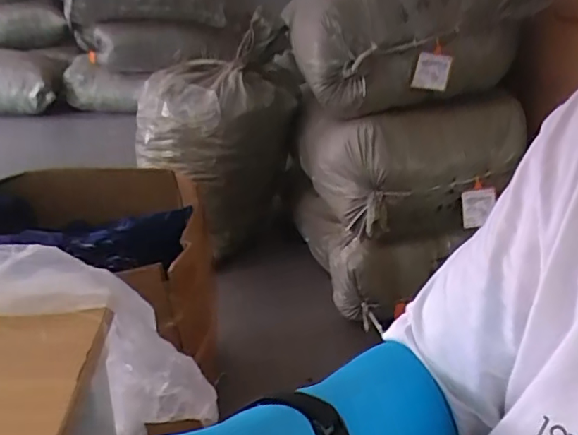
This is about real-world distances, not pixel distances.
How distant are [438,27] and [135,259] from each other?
2.647 feet

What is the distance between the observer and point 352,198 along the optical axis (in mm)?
1277

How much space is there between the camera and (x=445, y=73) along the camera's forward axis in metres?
1.17

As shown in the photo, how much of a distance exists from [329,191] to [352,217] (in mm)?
94

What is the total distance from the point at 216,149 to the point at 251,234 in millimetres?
400

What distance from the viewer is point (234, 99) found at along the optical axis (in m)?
1.36

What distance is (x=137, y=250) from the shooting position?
0.87 meters

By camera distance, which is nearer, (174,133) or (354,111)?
(354,111)

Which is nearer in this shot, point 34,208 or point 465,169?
point 34,208

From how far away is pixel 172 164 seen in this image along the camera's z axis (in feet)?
4.80

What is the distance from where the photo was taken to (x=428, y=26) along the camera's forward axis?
1180mm

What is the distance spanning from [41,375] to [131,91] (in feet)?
5.52

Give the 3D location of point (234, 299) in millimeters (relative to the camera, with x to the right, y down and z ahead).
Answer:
(-170, 254, 1699)

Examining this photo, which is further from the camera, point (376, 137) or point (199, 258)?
point (376, 137)

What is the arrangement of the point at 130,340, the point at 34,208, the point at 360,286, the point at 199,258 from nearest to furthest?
the point at 130,340
the point at 199,258
the point at 34,208
the point at 360,286

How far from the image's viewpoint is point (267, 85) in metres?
1.31

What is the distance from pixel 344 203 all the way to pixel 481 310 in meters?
0.98

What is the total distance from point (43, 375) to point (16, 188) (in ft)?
2.77

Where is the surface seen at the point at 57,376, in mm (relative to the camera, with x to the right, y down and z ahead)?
(-153, 104, 360)

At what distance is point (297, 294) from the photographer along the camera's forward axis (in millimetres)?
1783

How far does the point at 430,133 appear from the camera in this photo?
1287 mm

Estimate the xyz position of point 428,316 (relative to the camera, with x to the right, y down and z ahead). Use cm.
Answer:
(9.5, 6.8, 37.3)

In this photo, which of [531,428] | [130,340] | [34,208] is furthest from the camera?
[34,208]
